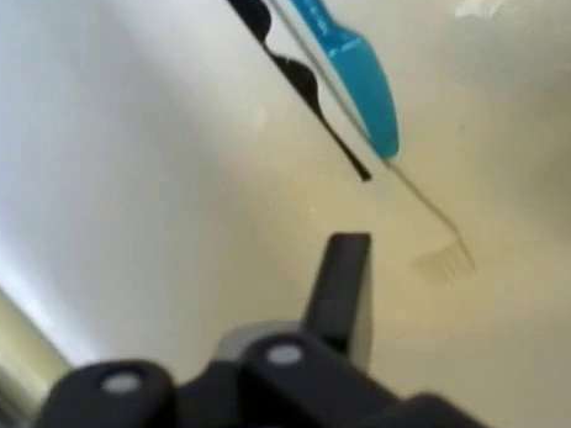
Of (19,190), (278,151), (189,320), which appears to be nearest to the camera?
(19,190)

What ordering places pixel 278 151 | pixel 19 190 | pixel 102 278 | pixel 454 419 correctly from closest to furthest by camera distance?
1. pixel 454 419
2. pixel 19 190
3. pixel 102 278
4. pixel 278 151

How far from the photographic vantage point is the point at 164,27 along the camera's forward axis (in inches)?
18.07

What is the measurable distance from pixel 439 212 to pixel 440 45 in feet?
0.337

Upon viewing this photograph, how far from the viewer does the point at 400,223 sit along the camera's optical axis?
1.670 feet

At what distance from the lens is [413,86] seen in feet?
1.507

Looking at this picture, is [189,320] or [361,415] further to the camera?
[189,320]

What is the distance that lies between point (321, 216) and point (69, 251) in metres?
0.157

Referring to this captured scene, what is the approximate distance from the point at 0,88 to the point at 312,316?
292 millimetres

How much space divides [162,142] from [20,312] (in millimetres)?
112

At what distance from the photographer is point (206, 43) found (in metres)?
0.464

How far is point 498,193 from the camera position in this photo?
1.595 ft

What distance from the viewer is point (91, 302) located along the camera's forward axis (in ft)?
1.339

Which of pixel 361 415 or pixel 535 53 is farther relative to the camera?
pixel 535 53

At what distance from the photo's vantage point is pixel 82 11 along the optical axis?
1.419 ft

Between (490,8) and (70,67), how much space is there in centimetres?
19.5

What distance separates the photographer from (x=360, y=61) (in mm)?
455

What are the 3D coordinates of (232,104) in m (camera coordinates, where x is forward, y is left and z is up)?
(0.481, 0.026, 0.057)

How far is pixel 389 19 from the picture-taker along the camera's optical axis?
0.440 metres

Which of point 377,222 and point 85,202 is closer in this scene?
point 85,202

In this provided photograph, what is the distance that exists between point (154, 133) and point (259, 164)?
0.065 meters

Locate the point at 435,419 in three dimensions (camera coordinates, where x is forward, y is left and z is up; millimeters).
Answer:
(94, -16, -22)

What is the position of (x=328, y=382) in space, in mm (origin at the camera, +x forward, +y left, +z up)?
(111, -5, -20)
